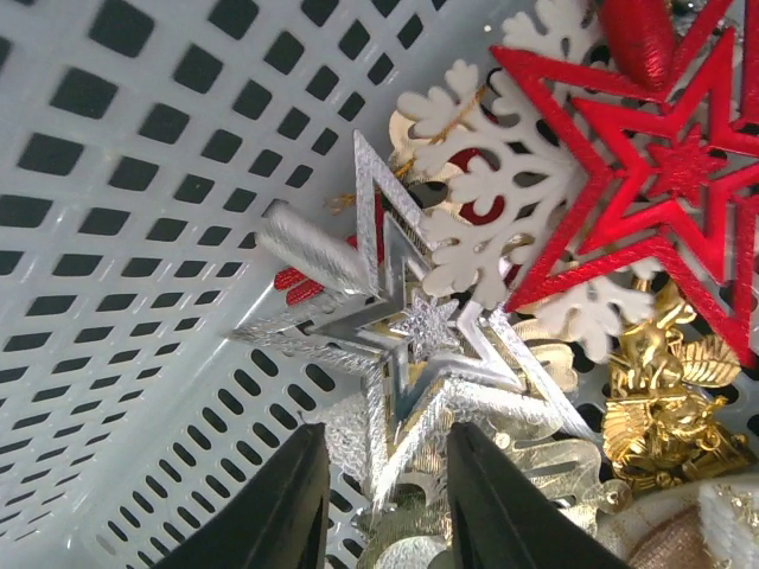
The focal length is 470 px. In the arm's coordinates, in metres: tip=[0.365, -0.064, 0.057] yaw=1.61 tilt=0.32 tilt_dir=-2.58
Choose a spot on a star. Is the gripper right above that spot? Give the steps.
Star: pixel (425, 320)
Spot straight below the gripper: (405, 390)
Gap right in the picture ≈ 0.005 m
Gap up in the picture ≈ 0.020 m
Picture right, in the arm's axes = (cos(yaw), sin(yaw)) = (cos(1.61), sin(1.61)) = (-0.039, 0.999)
Picture up, in the arm's axes = (-sin(yaw), cos(yaw)) = (-0.999, -0.039)
Move = gap right · picture right + gap up · picture up = 0.005 · (-0.039, 0.999) + 0.020 · (-0.999, -0.039) = (-0.020, 0.004) m
Target = tip + move = (0.365, -0.064) + (-0.020, 0.004) = (0.345, -0.060) m
Length of the move = √((-0.020)² + 0.004²) = 0.02040 m
Lined up (within 0.02 m)? 0.02040 ≥ 0.02, so no
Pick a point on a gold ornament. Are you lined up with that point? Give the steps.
Gold ornament: pixel (665, 441)
Spot straight below the gripper: (405, 390)
Gap right in the picture ≈ 0.067 m
Gap up in the picture ≈ -0.011 m
Picture right, in the arm's axes = (cos(yaw), sin(yaw)) = (cos(1.61), sin(1.61)) = (-0.039, 0.999)
Picture up, in the arm's axes = (-sin(yaw), cos(yaw)) = (-0.999, -0.039)
Move = gap right · picture right + gap up · picture up = 0.067 · (-0.039, 0.999) + (-0.011) · (-0.999, -0.039) = (0.008, 0.067) m
Target = tip + move = (0.365, -0.064) + (0.008, 0.067) = (0.373, 0.003) m
Length of the move = √(0.008² + 0.067²) = 0.067 m
Lined up (within 0.02 m)? 0.067 ≥ 0.02, so no
